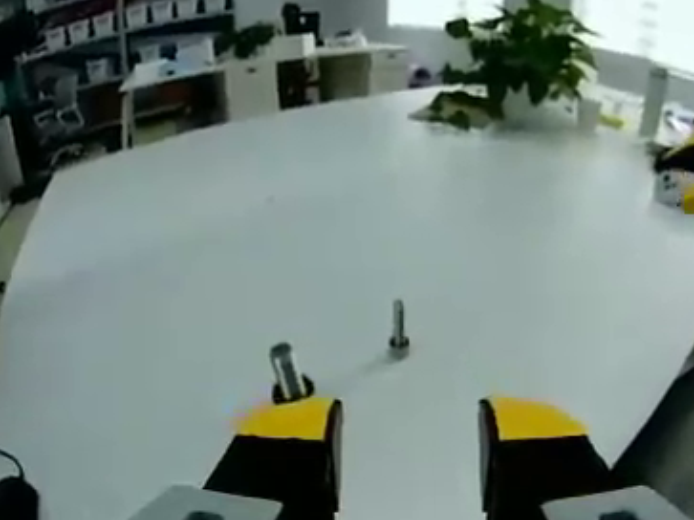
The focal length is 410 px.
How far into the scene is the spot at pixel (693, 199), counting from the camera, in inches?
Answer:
I'd estimate 7.0 in.
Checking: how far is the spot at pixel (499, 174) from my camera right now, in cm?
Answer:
I'd estimate 68.5 cm.
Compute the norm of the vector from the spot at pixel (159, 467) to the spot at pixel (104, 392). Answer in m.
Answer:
About 0.111 m apart.
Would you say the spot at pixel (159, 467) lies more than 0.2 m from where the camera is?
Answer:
Yes
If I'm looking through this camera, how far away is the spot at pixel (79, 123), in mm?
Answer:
That's 3374 mm.
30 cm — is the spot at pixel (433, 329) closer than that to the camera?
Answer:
No
